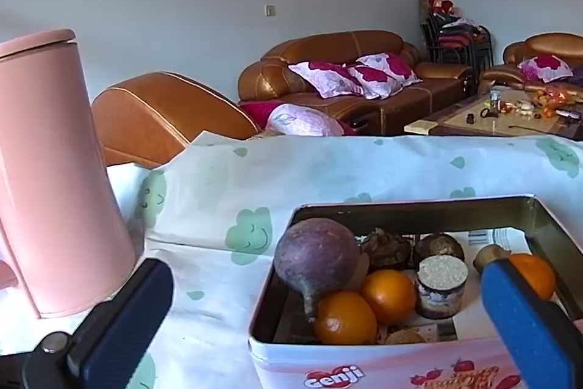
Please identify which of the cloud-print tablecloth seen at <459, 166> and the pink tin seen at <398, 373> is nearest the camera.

pink tin

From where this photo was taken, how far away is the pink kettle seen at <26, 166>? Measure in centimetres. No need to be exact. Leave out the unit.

21

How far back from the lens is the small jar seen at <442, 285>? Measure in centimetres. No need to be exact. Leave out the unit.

21

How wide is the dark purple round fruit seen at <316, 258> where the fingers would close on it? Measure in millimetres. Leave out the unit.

48

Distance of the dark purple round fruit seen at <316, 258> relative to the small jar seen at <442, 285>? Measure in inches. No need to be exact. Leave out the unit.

3

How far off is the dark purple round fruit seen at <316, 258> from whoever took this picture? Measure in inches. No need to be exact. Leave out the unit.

8

